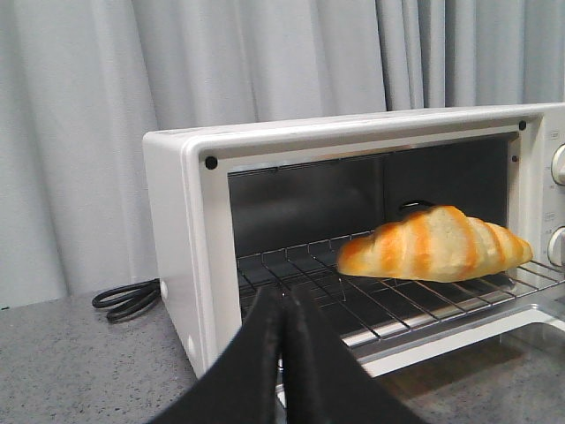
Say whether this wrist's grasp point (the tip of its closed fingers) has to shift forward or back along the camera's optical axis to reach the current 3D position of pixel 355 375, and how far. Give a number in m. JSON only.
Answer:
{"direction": "back", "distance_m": 0.044}

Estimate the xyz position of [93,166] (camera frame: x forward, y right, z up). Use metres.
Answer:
(0.579, -0.251, 0.037)

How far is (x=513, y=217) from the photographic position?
397mm

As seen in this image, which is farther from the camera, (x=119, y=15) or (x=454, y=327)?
(x=119, y=15)

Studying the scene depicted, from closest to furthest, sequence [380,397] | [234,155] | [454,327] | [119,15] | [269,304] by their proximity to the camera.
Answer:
[380,397], [269,304], [234,155], [454,327], [119,15]

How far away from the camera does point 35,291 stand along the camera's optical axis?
1.908ft

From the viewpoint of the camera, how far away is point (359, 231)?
59.7 centimetres

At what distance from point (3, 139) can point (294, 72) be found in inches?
15.05

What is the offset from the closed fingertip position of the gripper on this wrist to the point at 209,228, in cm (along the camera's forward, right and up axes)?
(14.5, -4.4, 1.3)

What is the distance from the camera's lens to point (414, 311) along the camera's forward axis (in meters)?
0.366

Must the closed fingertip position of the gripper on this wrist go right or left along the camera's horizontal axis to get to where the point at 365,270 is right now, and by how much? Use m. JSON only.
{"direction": "right", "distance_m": 0.065}

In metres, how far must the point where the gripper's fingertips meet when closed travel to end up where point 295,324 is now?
0.027

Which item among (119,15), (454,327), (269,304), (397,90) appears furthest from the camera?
(397,90)

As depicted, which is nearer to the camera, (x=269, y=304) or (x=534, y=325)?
(x=269, y=304)

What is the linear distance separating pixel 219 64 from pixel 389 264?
1.277 feet

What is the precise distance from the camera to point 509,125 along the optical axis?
362 mm

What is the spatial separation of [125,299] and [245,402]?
0.529 m

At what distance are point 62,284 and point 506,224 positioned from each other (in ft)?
1.805

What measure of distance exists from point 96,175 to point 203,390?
0.568 meters

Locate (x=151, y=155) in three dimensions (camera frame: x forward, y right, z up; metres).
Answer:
(0.375, -0.113, 0.033)

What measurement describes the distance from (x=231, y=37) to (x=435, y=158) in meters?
0.321

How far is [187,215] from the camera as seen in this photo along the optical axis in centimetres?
26.3

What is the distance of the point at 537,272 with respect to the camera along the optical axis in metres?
0.381

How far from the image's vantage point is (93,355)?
43.7 centimetres

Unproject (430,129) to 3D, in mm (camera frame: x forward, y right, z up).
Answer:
(325, 110, 48)

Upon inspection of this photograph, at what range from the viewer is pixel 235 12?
60.3cm

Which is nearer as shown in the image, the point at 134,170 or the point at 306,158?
the point at 306,158
